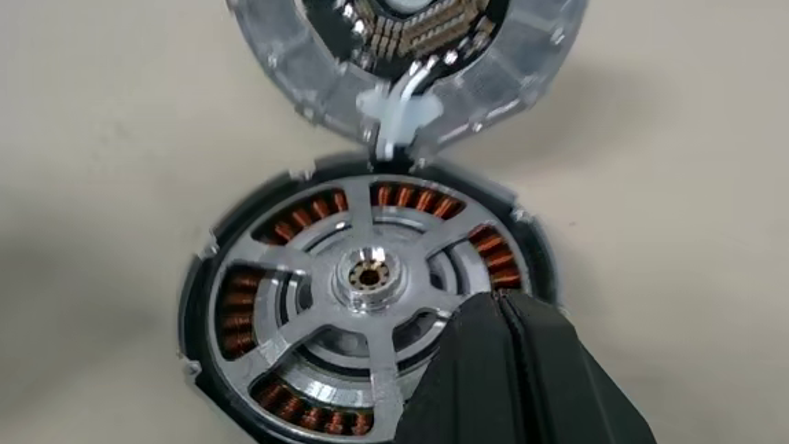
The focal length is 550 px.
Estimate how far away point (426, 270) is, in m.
0.142
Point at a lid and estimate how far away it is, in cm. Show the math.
Position in the image: (407, 33)
Opposite edges: (246, 39), (573, 39)
Span in the image = 573 - 246 = 327 px
Physical span ≈ 8.9 cm
Distance from the camera = focal length * physical span / span in the image = 550 * 8.9 / 327 = 15.0 cm
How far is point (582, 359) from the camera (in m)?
0.074
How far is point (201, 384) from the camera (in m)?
0.125
